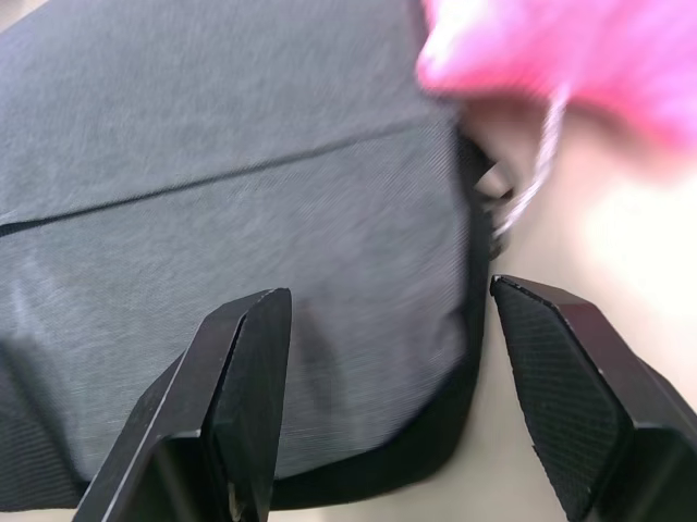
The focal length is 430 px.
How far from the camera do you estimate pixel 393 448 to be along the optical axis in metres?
0.103

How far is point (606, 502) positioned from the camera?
2.40 inches

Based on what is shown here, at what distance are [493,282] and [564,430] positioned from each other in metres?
0.037

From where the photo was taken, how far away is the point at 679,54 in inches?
4.17

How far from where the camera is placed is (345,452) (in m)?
0.103

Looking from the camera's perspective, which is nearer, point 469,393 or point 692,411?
point 692,411

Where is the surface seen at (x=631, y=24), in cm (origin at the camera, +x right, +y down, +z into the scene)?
(7.2, -5.9, 10.5)

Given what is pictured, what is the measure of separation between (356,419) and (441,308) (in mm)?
34

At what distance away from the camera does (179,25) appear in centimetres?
14.2

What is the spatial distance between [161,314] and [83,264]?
3.1 cm

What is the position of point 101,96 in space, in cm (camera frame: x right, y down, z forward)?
(-7.9, -5.3, 13.6)

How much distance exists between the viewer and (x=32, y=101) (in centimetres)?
13.7

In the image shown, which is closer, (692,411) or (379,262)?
(692,411)

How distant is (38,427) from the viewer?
112 mm

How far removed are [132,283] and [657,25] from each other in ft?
0.499

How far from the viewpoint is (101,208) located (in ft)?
0.409

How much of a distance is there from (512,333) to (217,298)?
0.073 m

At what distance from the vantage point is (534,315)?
0.078 m

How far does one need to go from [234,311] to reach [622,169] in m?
0.123

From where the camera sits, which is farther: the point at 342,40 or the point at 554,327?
the point at 342,40

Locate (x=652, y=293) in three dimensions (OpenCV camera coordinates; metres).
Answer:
(0.085, 0.010, 0.116)
